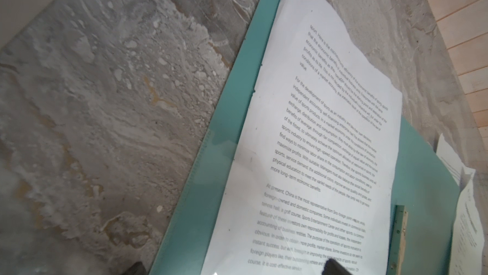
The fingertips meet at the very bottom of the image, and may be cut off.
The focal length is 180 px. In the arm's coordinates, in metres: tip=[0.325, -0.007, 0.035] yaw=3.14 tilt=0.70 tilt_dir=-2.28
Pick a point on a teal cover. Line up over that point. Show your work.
Teal cover: at (424, 186)
Going straight down, the gripper lands at: (213, 252)
Gap right in the picture ≈ 0.338 m
Gap up in the picture ≈ 0.027 m
Picture right, in the arm's axes = (cos(yaw), sin(yaw)) = (cos(3.14), sin(3.14)) = (-1.000, 0.002)
Picture up, in the arm's axes = (-sin(yaw), cos(yaw)) = (-0.002, -1.000)
Move = gap right · picture right + gap up · picture up = 0.338 · (-1.000, 0.002) + 0.027 · (-0.002, -1.000) = (-0.338, -0.026) m
Target = tip + move = (0.325, -0.007) + (-0.338, -0.026) = (-0.013, -0.033) m
Distance to move = √((-0.338)² + (-0.026)²) = 0.339 m
Lined up to begin with (within 0.02 m)? 0.339 ≥ 0.02, so no
